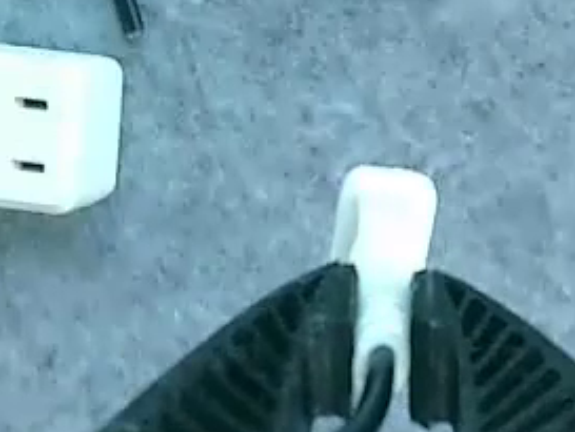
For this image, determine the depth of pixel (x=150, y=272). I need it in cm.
around 20.6 centimetres
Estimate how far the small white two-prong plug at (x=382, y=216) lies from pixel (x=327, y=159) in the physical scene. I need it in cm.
around 4.7 centimetres
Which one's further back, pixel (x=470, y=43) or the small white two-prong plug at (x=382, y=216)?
pixel (x=470, y=43)
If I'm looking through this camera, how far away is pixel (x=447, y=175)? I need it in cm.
around 18.9 centimetres
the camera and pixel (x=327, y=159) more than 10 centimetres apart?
yes
